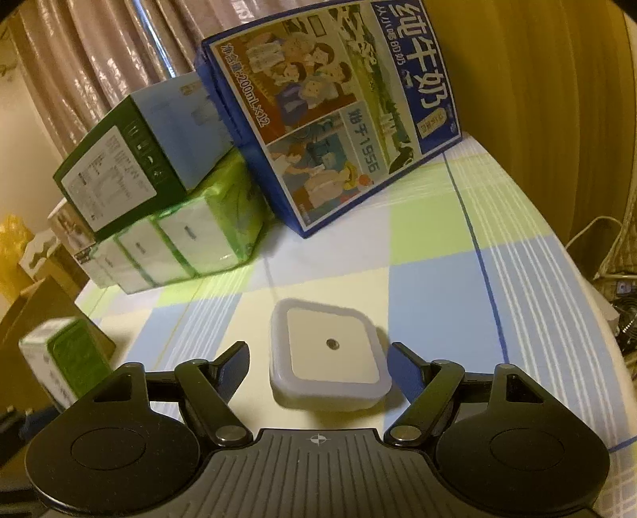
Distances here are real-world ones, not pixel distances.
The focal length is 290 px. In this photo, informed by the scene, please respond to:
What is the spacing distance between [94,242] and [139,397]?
462 millimetres

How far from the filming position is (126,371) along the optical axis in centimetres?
7.5

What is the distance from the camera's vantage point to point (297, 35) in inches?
8.41

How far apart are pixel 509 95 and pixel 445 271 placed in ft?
1.22

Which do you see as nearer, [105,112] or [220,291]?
[220,291]

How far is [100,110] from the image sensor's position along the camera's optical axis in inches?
42.41

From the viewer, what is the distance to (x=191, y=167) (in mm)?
283

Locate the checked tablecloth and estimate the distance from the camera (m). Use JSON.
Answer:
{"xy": [438, 259], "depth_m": 0.227}

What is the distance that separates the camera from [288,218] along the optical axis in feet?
1.07

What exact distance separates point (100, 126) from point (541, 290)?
0.42 meters

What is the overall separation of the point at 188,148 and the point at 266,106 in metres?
0.10

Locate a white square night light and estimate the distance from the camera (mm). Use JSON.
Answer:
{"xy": [331, 355], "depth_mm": 138}

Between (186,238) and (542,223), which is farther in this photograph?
(186,238)

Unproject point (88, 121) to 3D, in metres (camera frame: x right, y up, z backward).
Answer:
(-1.304, 0.881, -1.150)

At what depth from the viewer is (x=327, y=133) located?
0.28 metres

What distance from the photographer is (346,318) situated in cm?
16.0

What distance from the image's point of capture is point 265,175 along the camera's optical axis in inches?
11.34

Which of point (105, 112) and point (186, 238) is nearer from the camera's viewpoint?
point (186, 238)

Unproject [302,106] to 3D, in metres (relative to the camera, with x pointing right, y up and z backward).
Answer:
(-0.014, 0.161, -0.252)
